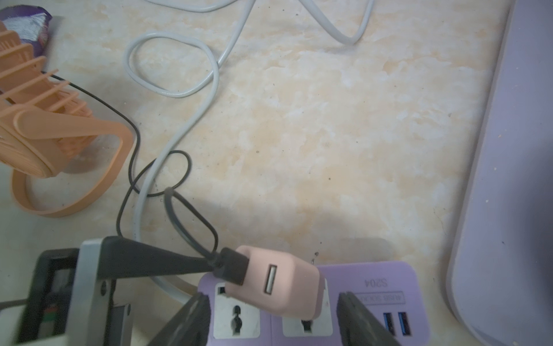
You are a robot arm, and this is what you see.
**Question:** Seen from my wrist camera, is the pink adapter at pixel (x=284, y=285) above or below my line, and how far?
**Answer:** up: 0.5 centimetres

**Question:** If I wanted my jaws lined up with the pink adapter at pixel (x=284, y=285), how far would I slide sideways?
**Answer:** right: 0.5 centimetres

